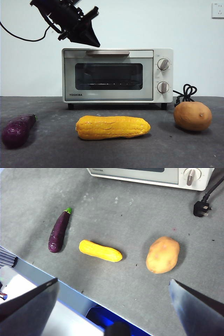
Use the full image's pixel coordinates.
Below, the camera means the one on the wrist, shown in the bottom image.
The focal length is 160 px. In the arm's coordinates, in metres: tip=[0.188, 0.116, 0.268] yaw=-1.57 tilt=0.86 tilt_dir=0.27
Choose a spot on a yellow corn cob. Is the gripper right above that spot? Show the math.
Yellow corn cob: pixel (100, 251)
Where the gripper would land: (147, 310)
Gap right in the picture ~ -0.105 m
Gap up in the picture ~ 0.144 m
Picture right, in the arm's axes = (cos(yaw), sin(yaw)) = (cos(-1.57), sin(-1.57)) = (0.001, -1.000)
Picture up, in the arm's axes = (-sin(yaw), cos(yaw)) = (1.000, 0.001)
Move = gap right * picture right + gap up * picture up = -0.105 * (0.001, -1.000) + 0.144 * (1.000, 0.001) = (0.144, 0.105) m
New position = tip + move = (0.188, 0.116) + (0.144, 0.105) = (0.332, 0.221) m
Length of the move = sqrt(0.144**2 + 0.105**2) = 0.178 m
Lined up (within 0.02 m)? 0.178 >= 0.02, so no
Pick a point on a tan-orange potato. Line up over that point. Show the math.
Tan-orange potato: pixel (163, 255)
Where the gripper would land: (147, 310)
Gap right in the picture ~ 0.047 m
Gap up in the picture ~ 0.102 m
Picture right, in the arm's axes = (cos(yaw), sin(yaw)) = (cos(-1.57), sin(-1.57)) = (0.001, -1.000)
Picture up, in the arm's axes = (-sin(yaw), cos(yaw)) = (1.000, 0.001)
Move = gap right * picture right + gap up * picture up = 0.047 * (0.001, -1.000) + 0.102 * (1.000, 0.001) = (0.102, -0.047) m
New position = tip + move = (0.188, 0.116) + (0.102, -0.047) = (0.290, 0.069) m
Length of the move = sqrt(0.102**2 + (-0.047)**2) = 0.112 m
Lined up before the move (within 0.02 m)? 0.112 >= 0.02, so no
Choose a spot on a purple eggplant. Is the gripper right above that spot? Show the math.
Purple eggplant: pixel (60, 231)
Where the gripper would land: (147, 310)
Gap right in the picture ~ -0.248 m
Gap up in the picture ~ 0.233 m
Picture right, in the arm's axes = (cos(yaw), sin(yaw)) = (cos(-1.57), sin(-1.57)) = (0.001, -1.000)
Picture up, in the arm's axes = (-sin(yaw), cos(yaw)) = (1.000, 0.001)
Move = gap right * picture right + gap up * picture up = -0.248 * (0.001, -1.000) + 0.233 * (1.000, 0.001) = (0.233, 0.248) m
New position = tip + move = (0.188, 0.116) + (0.233, 0.248) = (0.421, 0.364) m
Length of the move = sqrt(0.233**2 + 0.248**2) = 0.340 m
Lined up (within 0.02 m)? 0.340 >= 0.02, so no
